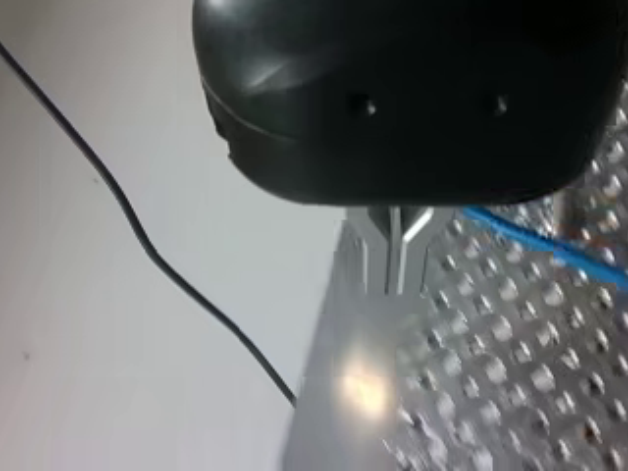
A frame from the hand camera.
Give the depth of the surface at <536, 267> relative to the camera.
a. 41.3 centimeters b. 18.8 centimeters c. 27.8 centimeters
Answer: c
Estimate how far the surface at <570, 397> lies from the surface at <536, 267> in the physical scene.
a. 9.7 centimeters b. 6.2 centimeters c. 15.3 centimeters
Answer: b
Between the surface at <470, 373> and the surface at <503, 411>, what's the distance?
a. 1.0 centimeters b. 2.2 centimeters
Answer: b
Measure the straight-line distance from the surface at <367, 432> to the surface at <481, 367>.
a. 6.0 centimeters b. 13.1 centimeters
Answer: a
